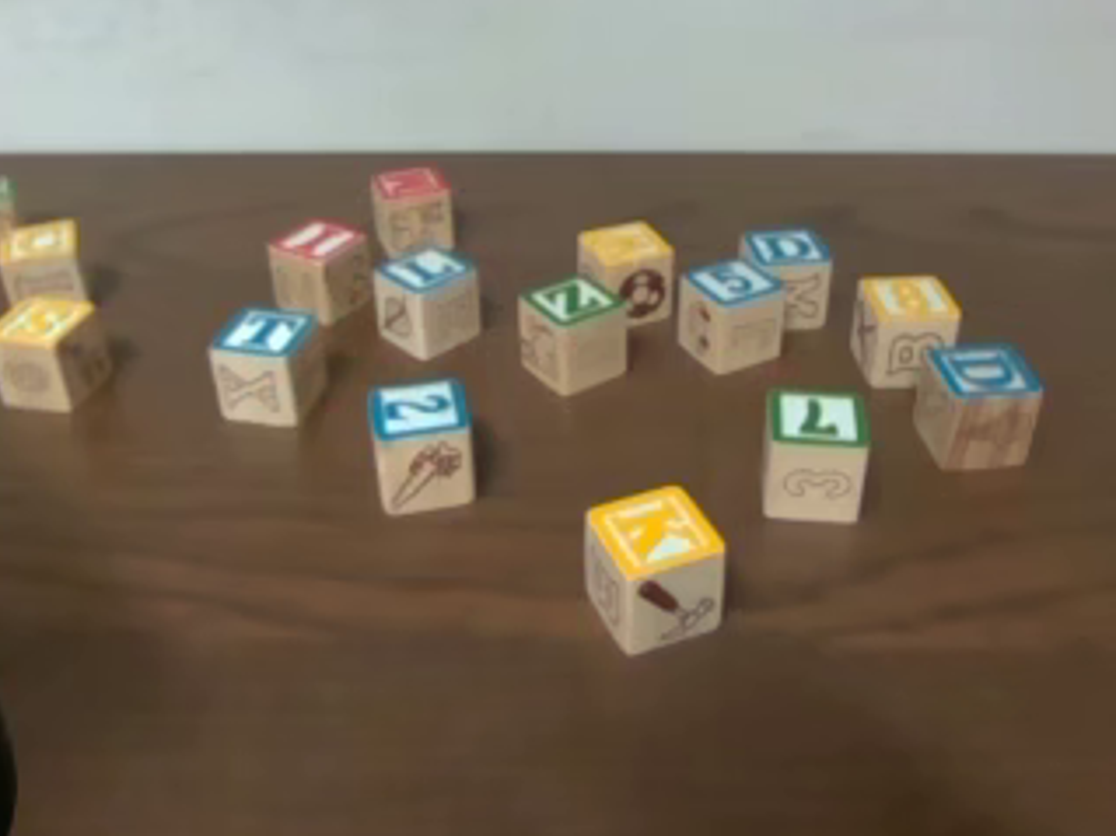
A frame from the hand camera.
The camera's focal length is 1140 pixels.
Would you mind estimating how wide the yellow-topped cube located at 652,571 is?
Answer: 1.7 inches
